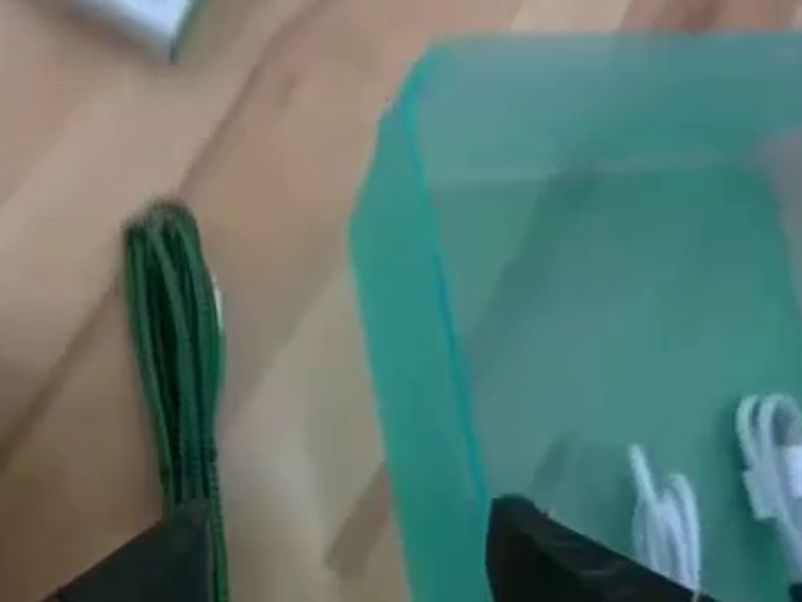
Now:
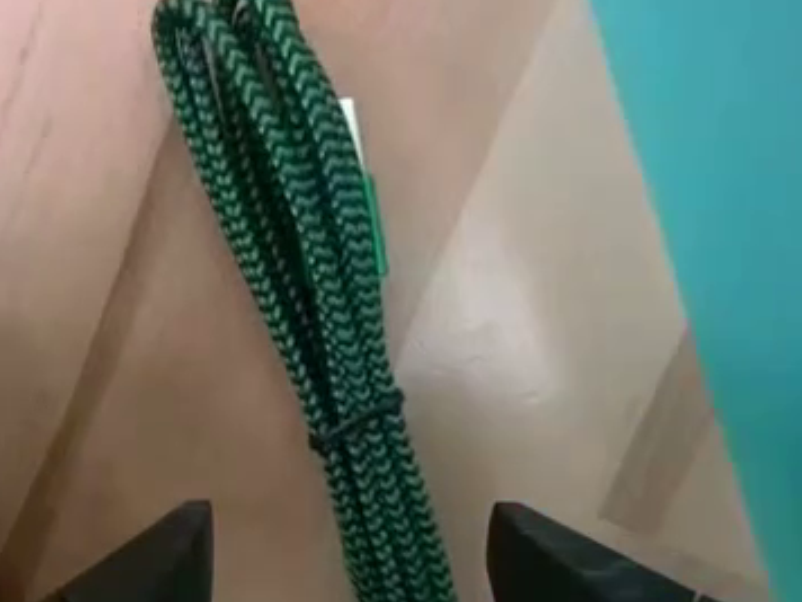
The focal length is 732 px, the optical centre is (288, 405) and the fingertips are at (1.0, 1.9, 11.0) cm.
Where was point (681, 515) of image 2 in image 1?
[371, 569]
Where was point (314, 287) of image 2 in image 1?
[180, 381]
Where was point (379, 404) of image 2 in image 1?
[205, 457]
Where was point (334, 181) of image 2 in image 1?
[203, 330]
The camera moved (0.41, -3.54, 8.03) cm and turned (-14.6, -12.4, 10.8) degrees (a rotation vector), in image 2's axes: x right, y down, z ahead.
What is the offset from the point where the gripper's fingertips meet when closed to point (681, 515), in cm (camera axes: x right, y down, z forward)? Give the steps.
Match in image 1: (371, 569)
Lens distortion: small
Without the rotation = (371, 569) rotated by (14.6, 12.4, -10.8) degrees = (547, 349)
Shift in y = 349 - 515 = -166 px
Pixels from centre = 349 - 405 = -56 px
Depth = (focal length × move down - pixels from centre × move ahead) / shift = (732 × (-3.54) - (-56) × 8.03) / (-166) = (-2591.28 - (-449.68)) / (-166) = -2141.6 / (-166) = 12.9 cm
Right of the camera = (x - centre x) × depth / focal length = (681 - 288) × 12.9 / 732 = 6.9 cm
Down from the camera = (y - centre y) × depth / focal length = (515 - 405) × 12.9 / 732 = 1.9 cm
From the fingertips = (right, down, depth) - fingertips = (6.9, 1.9, 12.9) - (1.0, 1.9, 11.0) = (5.9, 0.0, 1.9) cm
Between the fingers? no
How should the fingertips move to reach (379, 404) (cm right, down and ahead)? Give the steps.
Match in image 1: (205, 457)
Lens distortion: small
Without the rotation = (205, 457) rotated by (14.6, 12.4, -10.8) degrees = (357, 269)
Shift in y = 269 - 404 = -135 px
Pixels from centre = 269 - 405 = -136 px
Depth = (focal length × move down - pixels from centre × move ahead) / shift = (732 × (-3.54) - (-136) × 8.03) / (-135) = (-2591.28 - (-1092.08)) / (-135) = -1499.2 / (-135) = 11.1 cm
Right of the camera = (x - centre x) × depth / focal length = (379 - 288) × 11.1 / 732 = 1.4 cm
Down from the camera = (y - centre y) × depth / focal length = (404 - 405) × 11.1 / 732 = 0.0 cm
From the fingertips = (right, down, depth) - fingertips = (1.4, 0.0, 11.1) - (1.0, 1.9, 11.0) = (0.4, -1.9, 0.1) cm
Between the fingers? maybe
